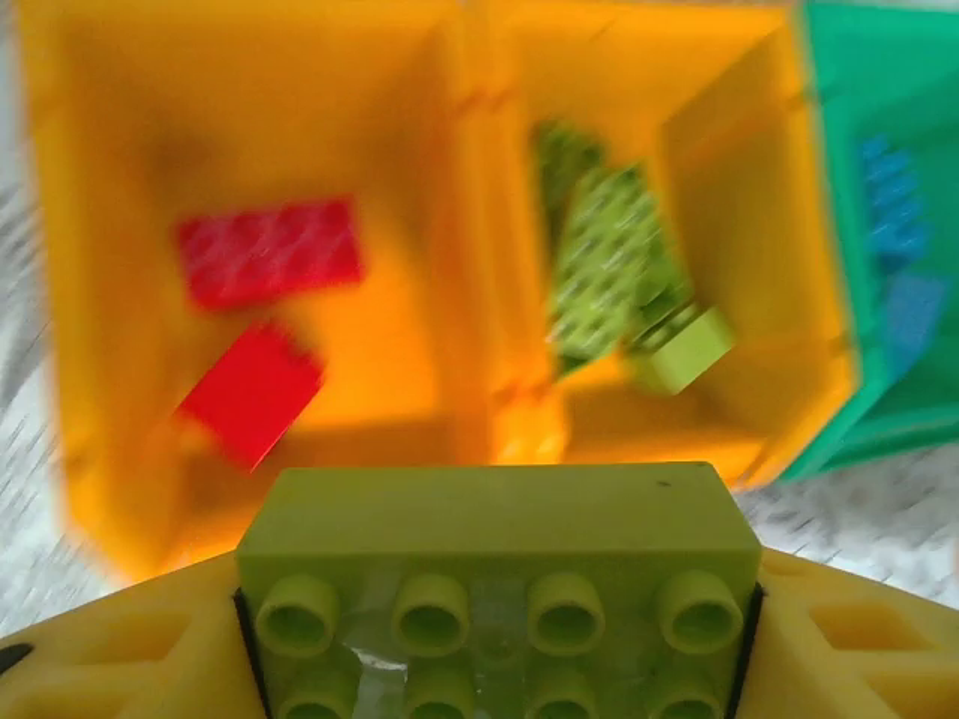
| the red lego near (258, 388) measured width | 4 centimeters. |
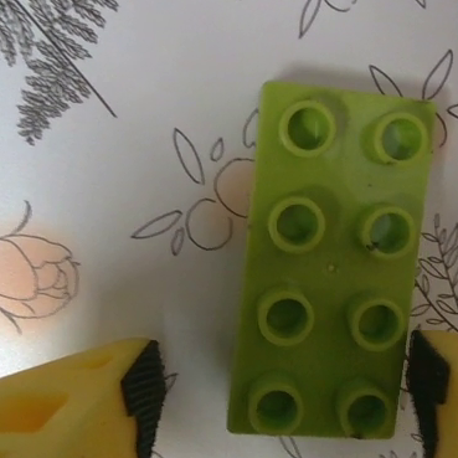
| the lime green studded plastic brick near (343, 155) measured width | 3 centimeters. |
